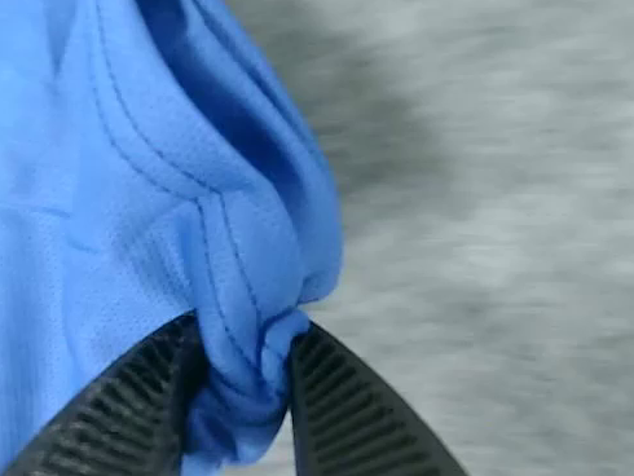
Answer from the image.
Work out how far the surface at (x=395, y=246) is from the camera's viewpoint. I need it in mm.
155
Work out how far the blue shirt located at (x=30, y=137) is from the camera's viewpoint. I need it in mm.
143
Work out how far the surface at (x=519, y=151) is from the camera's viewpoint. I need it in mm.
148
Work out how far the surface at (x=532, y=351) is from the camera's viewpoint. I need it in mm.
161
Work out how far the surface at (x=278, y=397) is from the camera's viewpoint. I need it in mm.
121
Work out how far the surface at (x=365, y=322) is from the camera's viewpoint. I need it in mm.
160
depth of the surface at (x=452, y=313)
I need it in mm.
159
